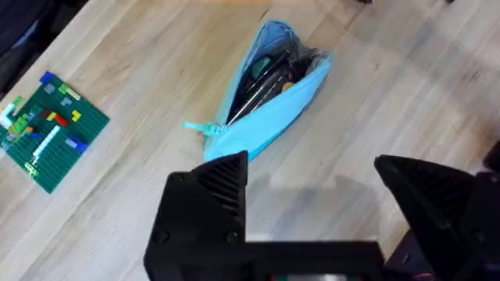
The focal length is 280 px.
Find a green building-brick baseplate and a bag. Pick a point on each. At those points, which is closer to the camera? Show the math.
Green building-brick baseplate: pixel (48, 168), depth ≈ 49.4 cm
Bag: pixel (245, 131), depth ≈ 38.3 cm
Comparison: 38.3 < 49.4
Closer to the camera: bag
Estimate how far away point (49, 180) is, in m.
0.49
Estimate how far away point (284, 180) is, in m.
0.44
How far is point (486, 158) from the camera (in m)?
0.41
